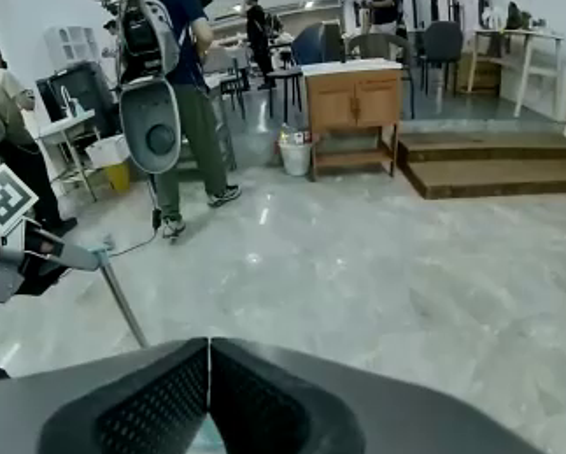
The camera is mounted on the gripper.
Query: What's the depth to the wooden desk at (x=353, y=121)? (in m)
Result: Along the camera's viewing axis, the wooden desk at (x=353, y=121) is 1.65m out.
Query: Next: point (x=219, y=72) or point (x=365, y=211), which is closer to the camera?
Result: In this photo, of point (x=219, y=72) and point (x=365, y=211), the one closer to the camera is point (x=365, y=211).
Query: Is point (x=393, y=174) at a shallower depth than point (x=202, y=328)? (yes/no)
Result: No.
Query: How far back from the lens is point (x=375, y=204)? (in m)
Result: The estimated depth of point (x=375, y=204) from the camera is 1.62m.
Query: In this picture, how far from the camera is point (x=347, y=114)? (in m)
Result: Point (x=347, y=114) lies at roughly 1.62m from the camera.
